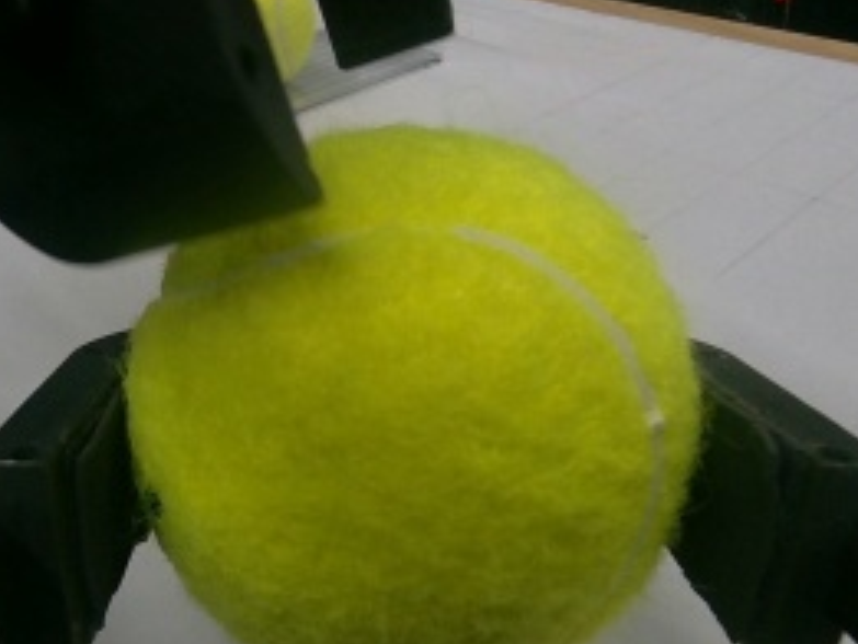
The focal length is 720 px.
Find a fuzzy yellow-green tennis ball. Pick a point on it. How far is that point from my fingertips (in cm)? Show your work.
Where the fingertips would meet: pixel (390, 399), depth ≈ 11.2 cm
Fuzzy yellow-green tennis ball: pixel (415, 382), depth ≈ 5.0 cm
Forward = object depth − fingertip depth = 5.0 − 11.2 = -6.2 cm
Right of the fingertips ≈ -0.3 cm
Down from the fingertips ≈ -0.5 cm
Straight-line distance = √(forward² + right² + down²) = √((-6.2)² + (-0.3)² + (-0.5)²) = 6.2 cm
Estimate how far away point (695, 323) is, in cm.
21.0
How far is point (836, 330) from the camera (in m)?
0.204
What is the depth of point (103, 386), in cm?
7.5
